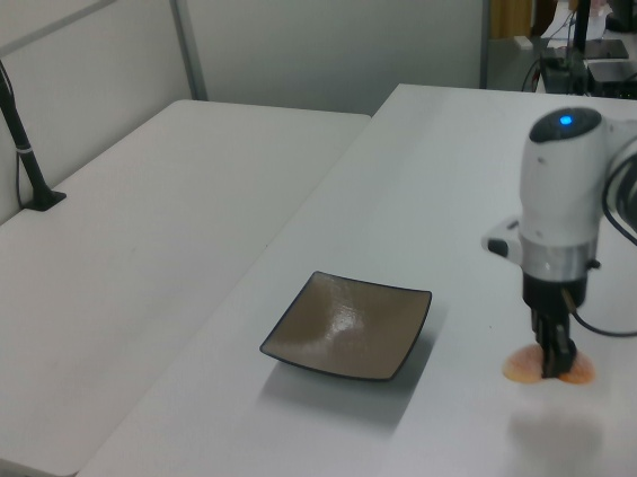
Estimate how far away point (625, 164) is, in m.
0.707
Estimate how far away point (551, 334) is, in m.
0.822
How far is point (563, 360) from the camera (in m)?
0.827
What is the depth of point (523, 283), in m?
0.823
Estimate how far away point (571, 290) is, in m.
0.786
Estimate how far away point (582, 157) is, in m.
0.683
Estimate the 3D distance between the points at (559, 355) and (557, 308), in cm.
5.7
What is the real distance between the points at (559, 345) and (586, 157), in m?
0.238
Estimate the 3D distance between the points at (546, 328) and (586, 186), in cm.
21.1
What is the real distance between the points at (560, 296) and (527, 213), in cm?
11.0
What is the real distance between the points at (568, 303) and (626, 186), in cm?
16.1
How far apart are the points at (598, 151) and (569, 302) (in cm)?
19.0
